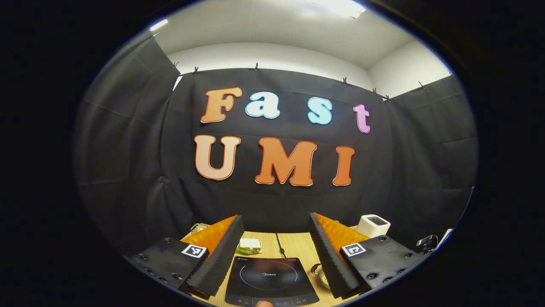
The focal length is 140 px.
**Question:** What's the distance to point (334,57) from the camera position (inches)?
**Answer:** Its depth is about 60.9 inches.

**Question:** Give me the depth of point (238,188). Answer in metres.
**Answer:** Estimated at 0.788 metres.

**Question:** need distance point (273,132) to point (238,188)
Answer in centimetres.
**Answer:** Roughly 44.3 centimetres.

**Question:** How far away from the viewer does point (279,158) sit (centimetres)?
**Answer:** Estimated at 79.6 centimetres.

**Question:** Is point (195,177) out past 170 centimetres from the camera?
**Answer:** No

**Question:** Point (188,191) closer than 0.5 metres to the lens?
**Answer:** No

